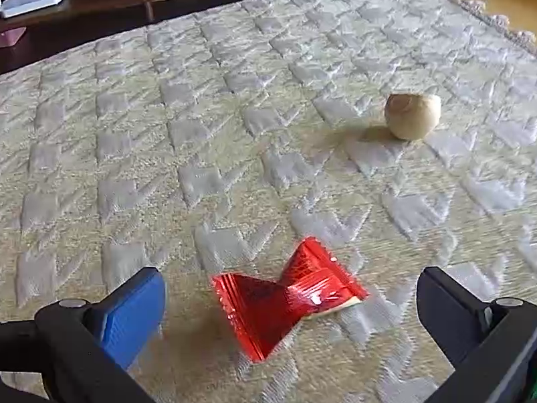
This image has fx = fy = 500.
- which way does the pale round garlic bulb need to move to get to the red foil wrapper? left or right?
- Left
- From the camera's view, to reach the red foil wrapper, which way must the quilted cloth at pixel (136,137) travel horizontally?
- Right
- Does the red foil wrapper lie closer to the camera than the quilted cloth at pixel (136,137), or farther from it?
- Closer
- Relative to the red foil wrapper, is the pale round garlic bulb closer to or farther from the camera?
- Farther
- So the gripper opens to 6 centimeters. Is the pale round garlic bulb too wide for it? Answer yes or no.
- No
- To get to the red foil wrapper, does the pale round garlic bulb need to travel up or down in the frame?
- Down
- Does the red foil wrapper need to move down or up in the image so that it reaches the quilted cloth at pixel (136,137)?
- Up
